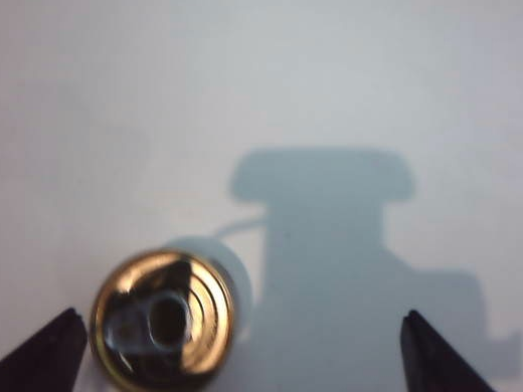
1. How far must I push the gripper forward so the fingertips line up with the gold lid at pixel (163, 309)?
Roughly 5.9 cm ahead of the tips.
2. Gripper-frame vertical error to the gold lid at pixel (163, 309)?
It's 6.7 cm down in the gripper's frame.
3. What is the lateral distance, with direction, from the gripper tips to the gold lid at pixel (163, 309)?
4.2 cm left, more or less.
